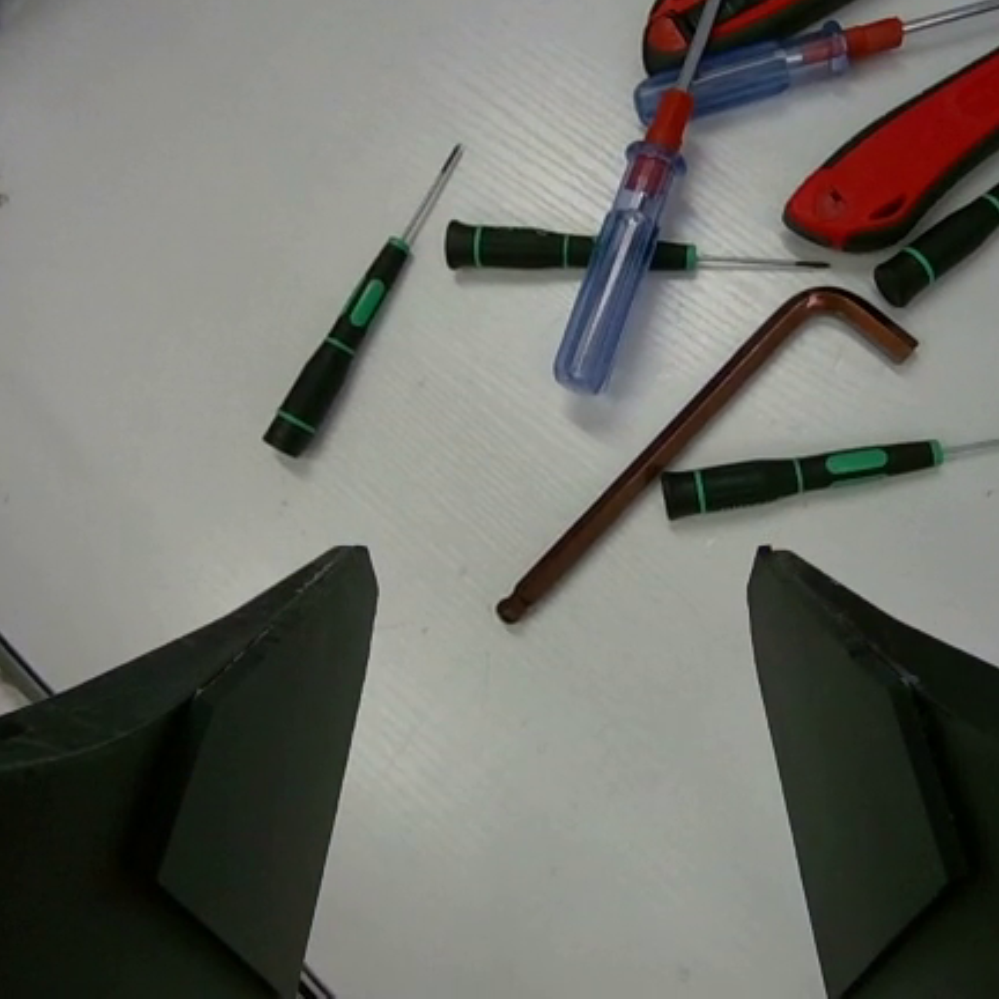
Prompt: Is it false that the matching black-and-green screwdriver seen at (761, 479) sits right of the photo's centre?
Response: No

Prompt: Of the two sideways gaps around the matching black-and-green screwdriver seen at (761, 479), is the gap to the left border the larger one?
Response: Yes

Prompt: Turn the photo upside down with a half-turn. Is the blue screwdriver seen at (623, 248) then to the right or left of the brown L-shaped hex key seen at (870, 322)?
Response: Right

